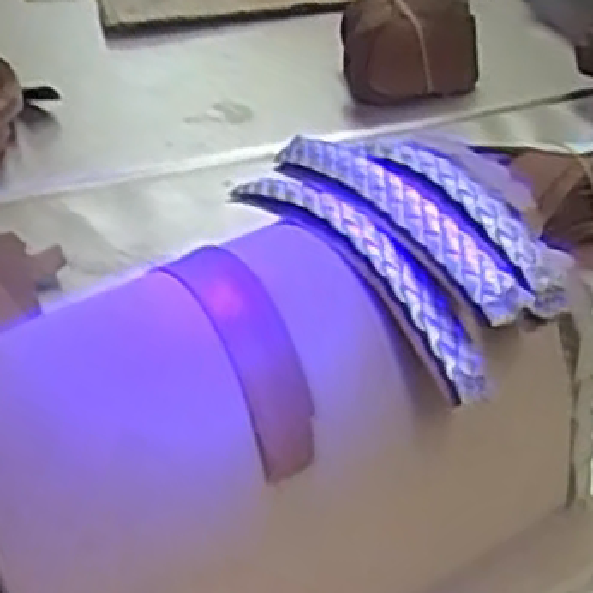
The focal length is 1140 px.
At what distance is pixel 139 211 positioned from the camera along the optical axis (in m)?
0.532

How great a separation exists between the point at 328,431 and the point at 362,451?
14 mm

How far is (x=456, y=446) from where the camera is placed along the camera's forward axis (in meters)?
0.348

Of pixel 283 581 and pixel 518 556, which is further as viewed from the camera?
pixel 518 556

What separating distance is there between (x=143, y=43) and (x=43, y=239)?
192mm

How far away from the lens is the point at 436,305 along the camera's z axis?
331 millimetres

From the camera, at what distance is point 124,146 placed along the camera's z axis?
0.589 meters

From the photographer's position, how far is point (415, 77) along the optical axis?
60.6cm

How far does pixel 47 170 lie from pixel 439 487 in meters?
0.306

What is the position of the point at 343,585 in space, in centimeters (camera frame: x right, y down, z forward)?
(1.4, 8.6, 34.0)

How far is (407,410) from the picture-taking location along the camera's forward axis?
0.334 metres

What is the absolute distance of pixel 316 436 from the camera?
323 mm

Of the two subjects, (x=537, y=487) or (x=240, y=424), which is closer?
(x=240, y=424)

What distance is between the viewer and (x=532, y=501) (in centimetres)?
37.5

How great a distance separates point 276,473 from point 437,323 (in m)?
0.063

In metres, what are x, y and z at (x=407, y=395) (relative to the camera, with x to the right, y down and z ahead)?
(0.032, 0.029, 0.333)

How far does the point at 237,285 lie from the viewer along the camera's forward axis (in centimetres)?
32.9

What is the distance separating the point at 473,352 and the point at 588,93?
0.313 metres

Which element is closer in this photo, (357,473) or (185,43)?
(357,473)

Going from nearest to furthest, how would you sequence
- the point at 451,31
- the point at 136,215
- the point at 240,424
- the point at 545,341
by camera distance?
the point at 240,424, the point at 545,341, the point at 136,215, the point at 451,31

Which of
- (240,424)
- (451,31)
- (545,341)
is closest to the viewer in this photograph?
(240,424)

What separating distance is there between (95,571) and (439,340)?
0.375 feet

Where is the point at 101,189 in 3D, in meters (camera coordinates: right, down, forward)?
(-0.094, -0.052, 0.547)
